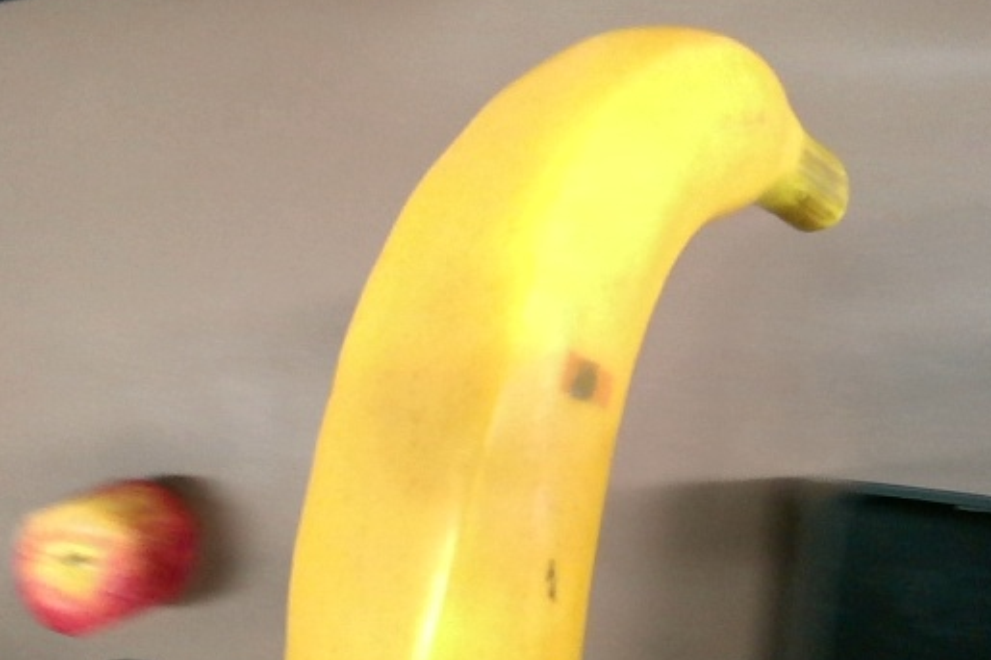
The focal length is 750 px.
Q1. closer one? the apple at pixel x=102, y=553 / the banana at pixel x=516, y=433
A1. banana

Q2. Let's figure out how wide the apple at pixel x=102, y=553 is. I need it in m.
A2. 0.060

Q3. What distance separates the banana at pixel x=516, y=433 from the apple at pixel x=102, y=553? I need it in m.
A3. 0.306

